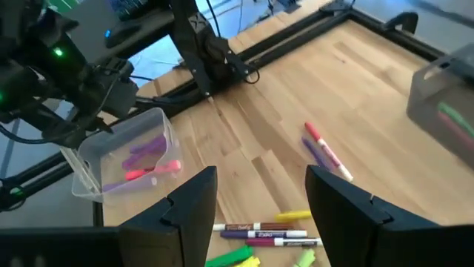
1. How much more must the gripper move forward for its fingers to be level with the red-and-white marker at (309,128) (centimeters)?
33.5 centimeters
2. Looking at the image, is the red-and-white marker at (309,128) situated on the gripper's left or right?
right
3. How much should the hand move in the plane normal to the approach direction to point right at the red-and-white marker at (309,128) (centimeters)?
right by 11.8 centimeters and down by 9.5 centimeters
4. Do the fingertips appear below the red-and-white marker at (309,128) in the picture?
yes
